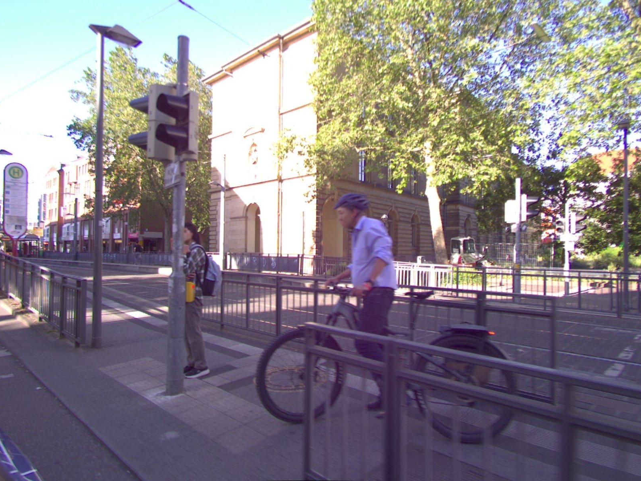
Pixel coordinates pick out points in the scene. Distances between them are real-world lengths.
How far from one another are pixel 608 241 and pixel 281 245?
74.3 ft

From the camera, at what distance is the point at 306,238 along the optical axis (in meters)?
25.8

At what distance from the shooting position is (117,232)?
5810 cm

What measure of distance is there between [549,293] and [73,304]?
9.00 metres

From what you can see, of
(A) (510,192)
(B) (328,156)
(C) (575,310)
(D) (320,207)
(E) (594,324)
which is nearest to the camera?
(E) (594,324)

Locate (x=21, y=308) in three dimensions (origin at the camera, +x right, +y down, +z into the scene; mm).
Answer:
(-5964, 1304, 7852)

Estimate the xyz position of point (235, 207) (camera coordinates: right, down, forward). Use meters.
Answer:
(-6.63, -2.53, 30.96)

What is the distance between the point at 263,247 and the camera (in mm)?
28497

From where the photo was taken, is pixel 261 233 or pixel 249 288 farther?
pixel 261 233

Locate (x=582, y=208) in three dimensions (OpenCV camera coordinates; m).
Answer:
(14.42, -1.70, 22.35)

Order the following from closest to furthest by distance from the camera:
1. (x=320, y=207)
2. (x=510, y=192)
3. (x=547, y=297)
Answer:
(x=547, y=297) < (x=320, y=207) < (x=510, y=192)

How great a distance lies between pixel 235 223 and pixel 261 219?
3.19 m

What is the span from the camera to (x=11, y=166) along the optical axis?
1054cm

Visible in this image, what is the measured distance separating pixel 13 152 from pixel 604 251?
34541mm

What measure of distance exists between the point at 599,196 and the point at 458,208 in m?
16.7

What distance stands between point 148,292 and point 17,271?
4615 millimetres

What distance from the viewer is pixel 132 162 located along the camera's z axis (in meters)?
43.1

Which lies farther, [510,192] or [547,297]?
[510,192]

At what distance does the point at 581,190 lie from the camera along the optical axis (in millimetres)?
24628

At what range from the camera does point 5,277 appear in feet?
30.9

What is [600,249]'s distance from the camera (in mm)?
28489

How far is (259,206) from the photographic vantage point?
30434 millimetres

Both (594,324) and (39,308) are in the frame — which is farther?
(594,324)
